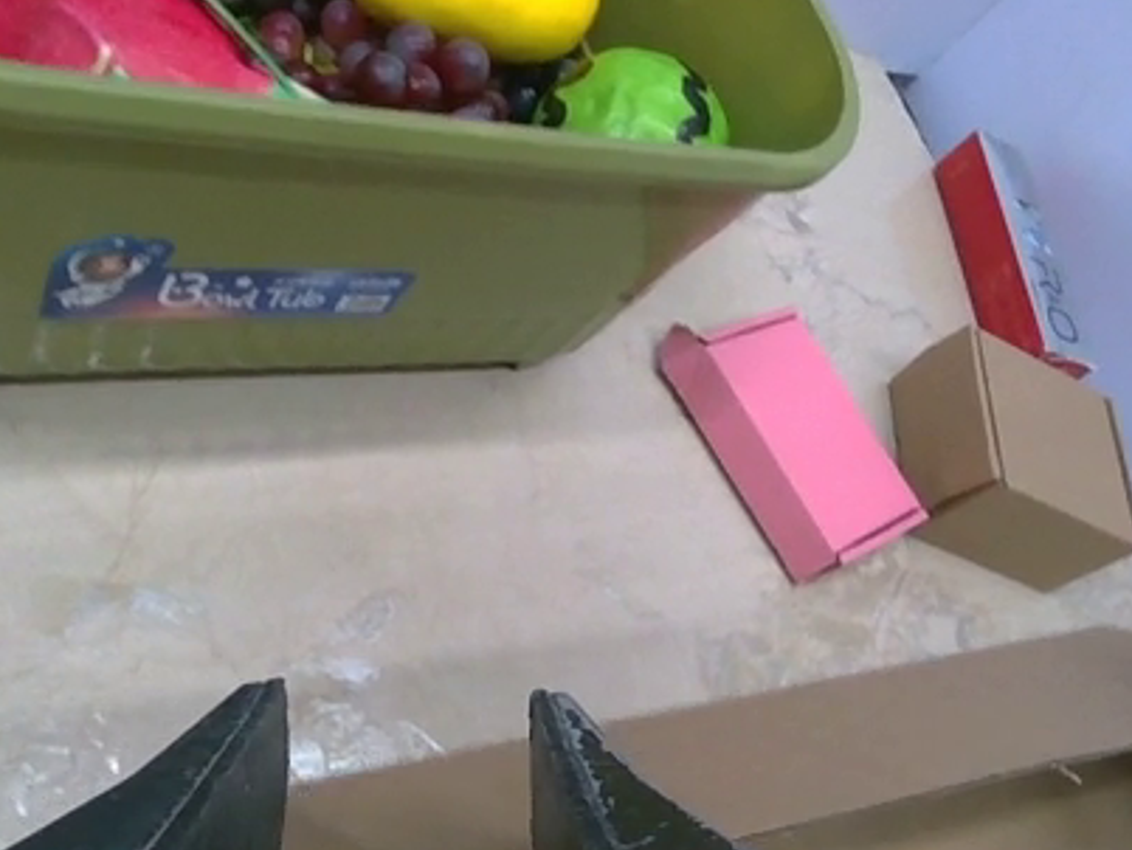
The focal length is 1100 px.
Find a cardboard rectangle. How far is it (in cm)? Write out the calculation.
Position in the image: (781, 426)
Edge pixels: (723, 331), (863, 552)
Size in the image = √((863 - 723)² + (552 - 331)²) = 262 px
Actual size ≈ 12.7 cm
Depth = focal length × actual size / size in the image = 1100 × 12.7 / 262 = 53.3 cm
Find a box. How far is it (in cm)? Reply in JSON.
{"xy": [1015, 462], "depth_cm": 54.9}
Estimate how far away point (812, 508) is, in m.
0.516
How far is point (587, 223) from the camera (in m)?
0.369
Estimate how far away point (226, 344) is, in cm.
38.0
